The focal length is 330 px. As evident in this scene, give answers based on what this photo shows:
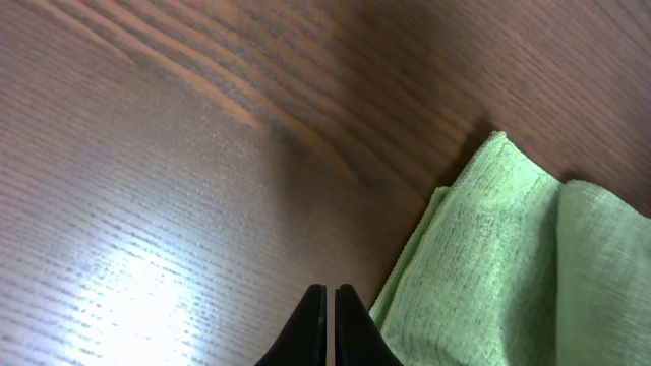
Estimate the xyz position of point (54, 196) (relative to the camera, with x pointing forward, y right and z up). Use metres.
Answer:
(0.163, -0.137, -0.007)

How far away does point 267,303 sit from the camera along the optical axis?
190mm

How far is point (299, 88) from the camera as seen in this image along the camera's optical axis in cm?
18.8

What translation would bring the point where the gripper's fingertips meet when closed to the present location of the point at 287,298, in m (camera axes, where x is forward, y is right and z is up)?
(0.097, -0.023, -0.033)

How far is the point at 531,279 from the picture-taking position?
21.9 centimetres

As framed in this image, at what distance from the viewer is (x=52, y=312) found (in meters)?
0.165

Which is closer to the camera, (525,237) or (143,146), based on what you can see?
(143,146)

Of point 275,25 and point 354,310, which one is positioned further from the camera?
point 275,25

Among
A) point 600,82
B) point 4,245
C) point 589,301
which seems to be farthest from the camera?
point 600,82

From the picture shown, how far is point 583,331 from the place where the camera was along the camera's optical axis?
21.1 cm

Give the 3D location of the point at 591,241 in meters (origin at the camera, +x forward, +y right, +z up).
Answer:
(0.213, 0.172, -0.038)

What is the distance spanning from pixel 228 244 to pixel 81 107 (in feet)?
0.331

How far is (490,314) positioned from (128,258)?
0.216 metres

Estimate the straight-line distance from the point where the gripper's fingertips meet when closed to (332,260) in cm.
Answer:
10.3

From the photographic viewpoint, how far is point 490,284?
21.0 cm

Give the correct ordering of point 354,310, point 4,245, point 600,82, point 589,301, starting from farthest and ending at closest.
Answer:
1. point 600,82
2. point 589,301
3. point 4,245
4. point 354,310

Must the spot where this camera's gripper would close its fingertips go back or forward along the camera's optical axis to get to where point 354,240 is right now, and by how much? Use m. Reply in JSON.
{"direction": "forward", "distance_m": 0.105}

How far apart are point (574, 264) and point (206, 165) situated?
238 mm

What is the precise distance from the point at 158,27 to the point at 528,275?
0.876 ft

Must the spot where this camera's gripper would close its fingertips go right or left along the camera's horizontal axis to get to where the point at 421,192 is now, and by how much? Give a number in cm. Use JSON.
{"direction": "right", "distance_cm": 6.0}

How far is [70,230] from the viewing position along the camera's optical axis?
0.541ft

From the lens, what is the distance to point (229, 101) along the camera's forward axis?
18.0cm

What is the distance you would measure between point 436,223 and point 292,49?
0.135 m

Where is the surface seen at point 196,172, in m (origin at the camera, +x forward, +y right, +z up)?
(0.178, -0.071, 0.006)

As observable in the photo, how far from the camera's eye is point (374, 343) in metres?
0.061

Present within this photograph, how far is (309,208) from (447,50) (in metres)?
0.133

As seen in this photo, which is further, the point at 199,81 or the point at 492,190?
the point at 492,190
